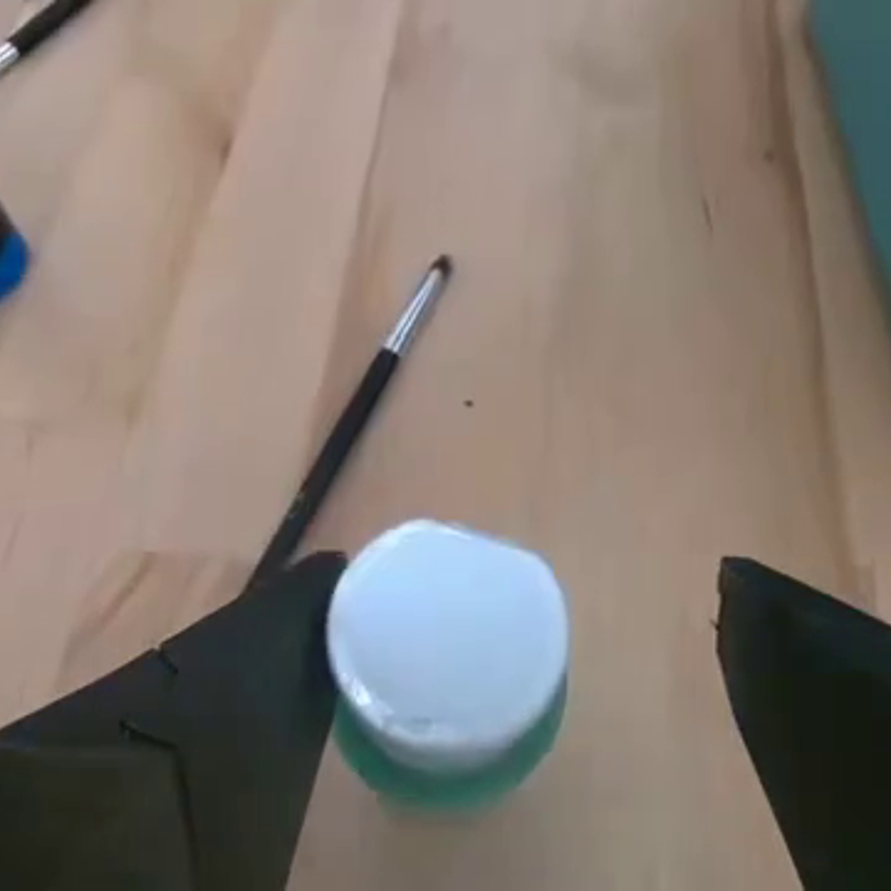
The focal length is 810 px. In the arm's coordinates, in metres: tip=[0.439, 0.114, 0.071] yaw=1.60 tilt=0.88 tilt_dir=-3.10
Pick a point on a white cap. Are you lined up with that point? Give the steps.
White cap: pixel (444, 649)
Where the gripper would land if lowered straight down: (545, 586)
Error right in the image ≈ -0.012 m
Error up in the image ≈ -0.014 m
Image right, in the arm's axes = (cos(yaw), sin(yaw)) = (cos(1.60), sin(1.60)) = (-0.029, 1.000)
Image up, in the arm's axes = (-sin(yaw), cos(yaw)) = (-1.000, -0.029)
Move = error right · image right + error up · image up = -0.012 · (-0.029, 1.000) + (-0.014) · (-1.000, -0.029) = (0.014, -0.012) m
Goal = tip + move = (0.439, 0.114) + (0.014, -0.012) = (0.453, 0.102) m
Length of the move = √(0.014² + (-0.012)²) = 0.018 m
Lined up (within 0.02 m)? 0.018 < 0.02, so yes
